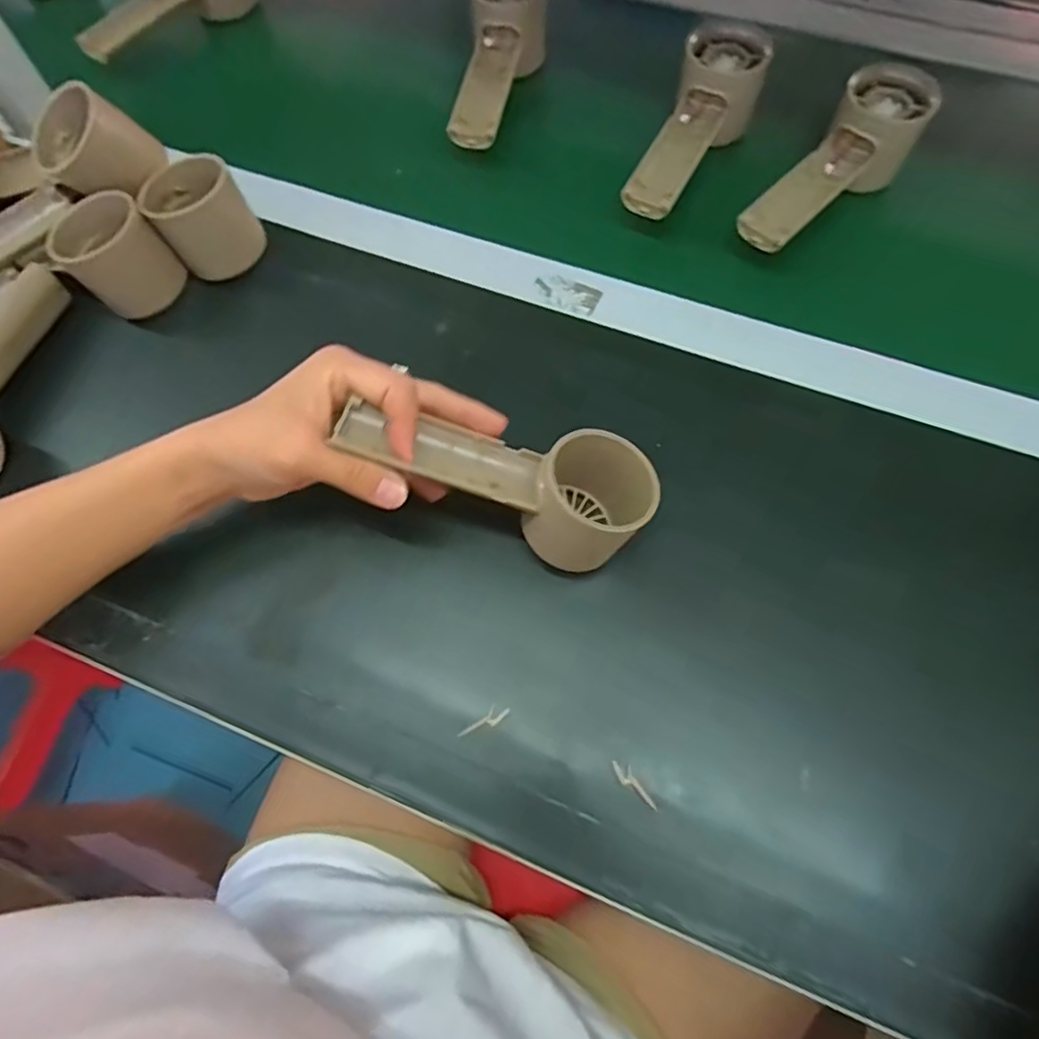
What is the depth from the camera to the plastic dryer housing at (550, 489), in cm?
32.1
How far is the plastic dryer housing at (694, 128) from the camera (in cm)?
44.8
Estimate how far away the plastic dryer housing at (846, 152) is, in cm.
42.3
